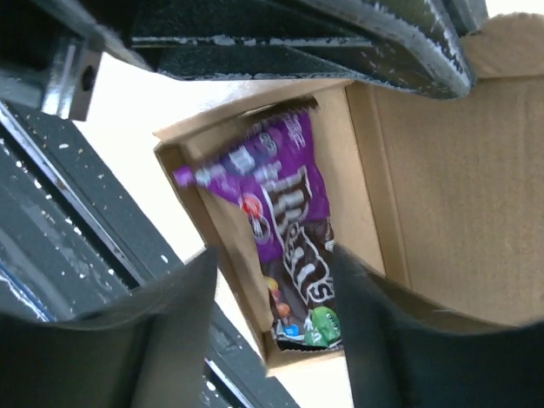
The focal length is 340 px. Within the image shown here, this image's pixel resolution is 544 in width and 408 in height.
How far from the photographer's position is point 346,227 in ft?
0.615

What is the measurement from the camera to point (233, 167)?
0.468 ft

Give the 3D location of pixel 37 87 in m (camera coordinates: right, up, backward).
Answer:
(-0.050, 0.025, -0.073)

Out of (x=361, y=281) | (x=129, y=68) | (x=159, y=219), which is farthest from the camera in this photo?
(x=159, y=219)

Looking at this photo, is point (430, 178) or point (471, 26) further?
point (430, 178)

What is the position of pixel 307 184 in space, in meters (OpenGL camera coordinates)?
(0.015, 0.008, -0.142)

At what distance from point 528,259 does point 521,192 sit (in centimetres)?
2.1

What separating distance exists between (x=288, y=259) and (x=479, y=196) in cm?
7.8

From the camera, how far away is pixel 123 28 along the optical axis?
0.062 m

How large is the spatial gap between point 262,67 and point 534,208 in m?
0.077

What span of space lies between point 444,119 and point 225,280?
151 mm

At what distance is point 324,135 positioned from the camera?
0.173 metres

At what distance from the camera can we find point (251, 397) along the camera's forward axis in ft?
0.772

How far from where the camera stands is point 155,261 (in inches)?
8.34

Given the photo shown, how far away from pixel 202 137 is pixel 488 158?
0.129 m

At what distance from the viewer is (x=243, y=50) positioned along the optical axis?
8.4 centimetres

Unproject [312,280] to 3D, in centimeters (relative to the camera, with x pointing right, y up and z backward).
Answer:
(1.7, -3.3, -14.7)

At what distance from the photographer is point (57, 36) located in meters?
0.071

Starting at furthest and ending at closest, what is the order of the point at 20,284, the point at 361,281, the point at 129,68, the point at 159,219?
1. the point at 20,284
2. the point at 159,219
3. the point at 129,68
4. the point at 361,281

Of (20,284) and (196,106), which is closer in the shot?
(196,106)

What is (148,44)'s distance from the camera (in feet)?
0.217

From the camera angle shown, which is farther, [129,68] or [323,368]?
[323,368]

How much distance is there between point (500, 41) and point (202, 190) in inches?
5.75
